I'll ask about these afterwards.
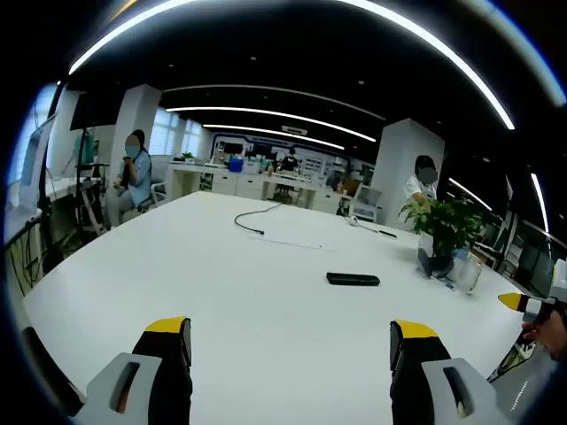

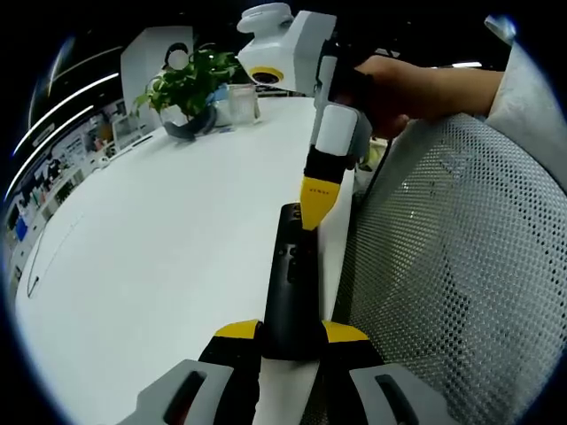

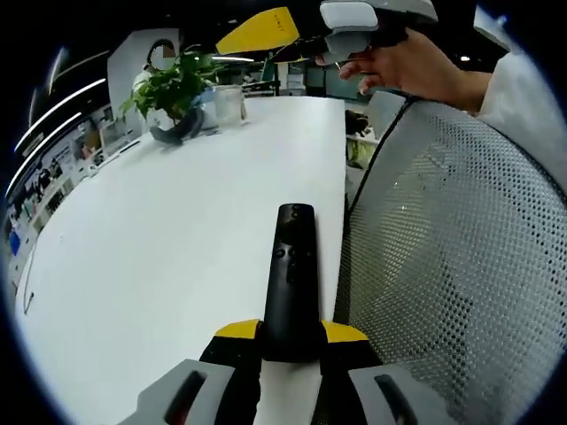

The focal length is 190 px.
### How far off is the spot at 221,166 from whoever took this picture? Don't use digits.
one foot

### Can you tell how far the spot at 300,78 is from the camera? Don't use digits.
twelve feet

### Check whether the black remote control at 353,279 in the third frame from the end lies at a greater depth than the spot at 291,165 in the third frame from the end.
no

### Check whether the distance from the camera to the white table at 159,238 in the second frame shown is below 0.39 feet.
no

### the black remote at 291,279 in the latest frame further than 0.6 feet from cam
no

